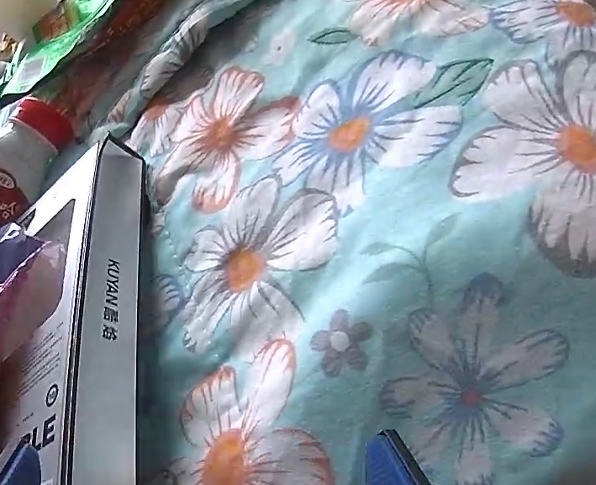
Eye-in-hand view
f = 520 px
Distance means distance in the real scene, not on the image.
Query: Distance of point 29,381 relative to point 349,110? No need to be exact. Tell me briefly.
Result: Close to 15 centimeters.
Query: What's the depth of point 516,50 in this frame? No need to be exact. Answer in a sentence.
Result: I'd say 15 centimeters.
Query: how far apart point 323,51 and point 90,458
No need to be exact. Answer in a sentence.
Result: That's roughly 18 centimeters.
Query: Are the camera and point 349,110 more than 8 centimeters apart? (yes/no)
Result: yes
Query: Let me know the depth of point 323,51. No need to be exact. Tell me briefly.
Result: 21 centimeters or so.
